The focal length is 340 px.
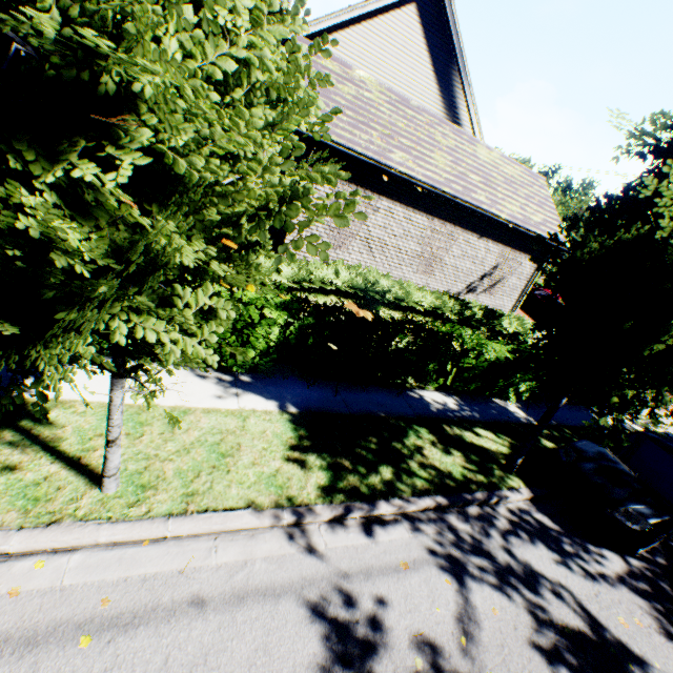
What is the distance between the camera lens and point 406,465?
6027 mm

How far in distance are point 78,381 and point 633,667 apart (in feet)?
27.9

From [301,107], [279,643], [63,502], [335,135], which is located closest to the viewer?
[301,107]

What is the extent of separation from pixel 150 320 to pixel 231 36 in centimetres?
174

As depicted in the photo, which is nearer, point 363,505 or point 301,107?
point 301,107

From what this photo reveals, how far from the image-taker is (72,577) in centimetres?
316

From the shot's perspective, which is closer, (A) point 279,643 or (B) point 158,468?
(A) point 279,643

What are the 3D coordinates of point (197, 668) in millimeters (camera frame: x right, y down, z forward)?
(-1205, 2869, 2910)

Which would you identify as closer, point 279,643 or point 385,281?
point 279,643

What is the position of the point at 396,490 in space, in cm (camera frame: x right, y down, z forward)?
(97, 248, 541)

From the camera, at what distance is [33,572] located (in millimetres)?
3100

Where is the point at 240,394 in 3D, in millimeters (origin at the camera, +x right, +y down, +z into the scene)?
(-1767, 1072, 6180)

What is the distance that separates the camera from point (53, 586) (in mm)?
3062

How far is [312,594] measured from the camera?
3.74 m

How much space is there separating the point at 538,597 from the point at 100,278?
640cm

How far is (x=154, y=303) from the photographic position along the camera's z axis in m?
2.26

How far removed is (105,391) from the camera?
16.9 ft

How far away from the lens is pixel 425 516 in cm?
529

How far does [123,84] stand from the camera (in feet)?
5.31

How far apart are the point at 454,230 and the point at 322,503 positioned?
9.74 metres

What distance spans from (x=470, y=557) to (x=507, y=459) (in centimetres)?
275

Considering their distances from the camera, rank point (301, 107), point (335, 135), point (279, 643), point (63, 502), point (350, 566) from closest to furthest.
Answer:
point (301, 107) < point (279, 643) < point (63, 502) < point (350, 566) < point (335, 135)

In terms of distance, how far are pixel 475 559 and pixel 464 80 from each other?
19013mm
